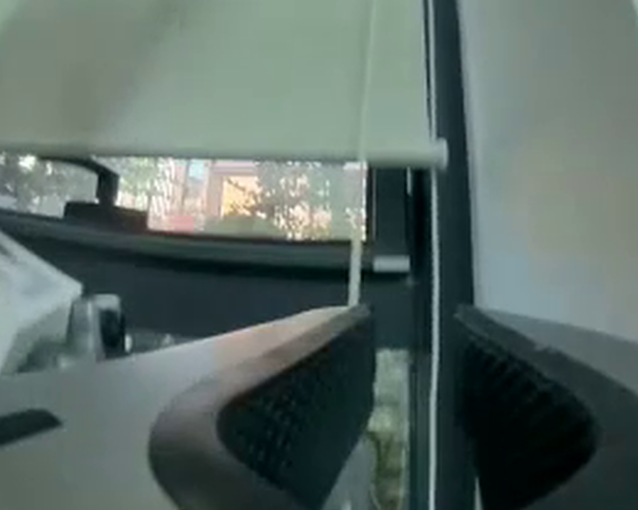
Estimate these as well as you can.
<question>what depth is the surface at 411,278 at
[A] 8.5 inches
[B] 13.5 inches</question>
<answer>[B]</answer>
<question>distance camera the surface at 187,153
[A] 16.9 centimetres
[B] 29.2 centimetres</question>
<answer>[B]</answer>
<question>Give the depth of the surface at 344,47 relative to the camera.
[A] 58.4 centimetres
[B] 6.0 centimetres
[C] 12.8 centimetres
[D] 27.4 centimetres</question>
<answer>[D]</answer>
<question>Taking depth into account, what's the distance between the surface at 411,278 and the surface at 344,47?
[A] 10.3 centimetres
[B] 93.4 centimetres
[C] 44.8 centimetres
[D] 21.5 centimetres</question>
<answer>[D]</answer>
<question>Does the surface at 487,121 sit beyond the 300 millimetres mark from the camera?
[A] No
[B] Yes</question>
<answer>[A]</answer>
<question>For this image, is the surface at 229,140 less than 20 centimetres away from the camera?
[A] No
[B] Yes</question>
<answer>[A]</answer>
